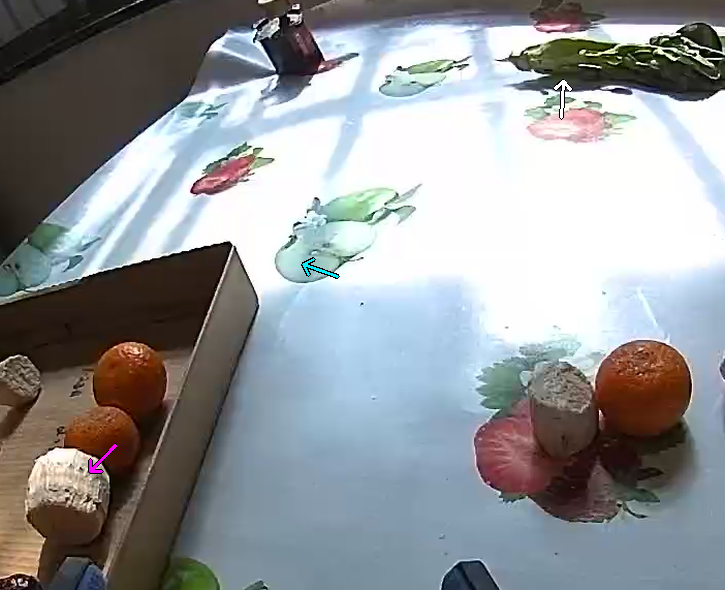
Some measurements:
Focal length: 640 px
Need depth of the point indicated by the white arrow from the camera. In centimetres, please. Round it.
46
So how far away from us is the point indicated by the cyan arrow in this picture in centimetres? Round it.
35
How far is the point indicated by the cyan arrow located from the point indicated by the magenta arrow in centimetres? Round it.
17
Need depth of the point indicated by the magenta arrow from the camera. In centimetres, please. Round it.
22
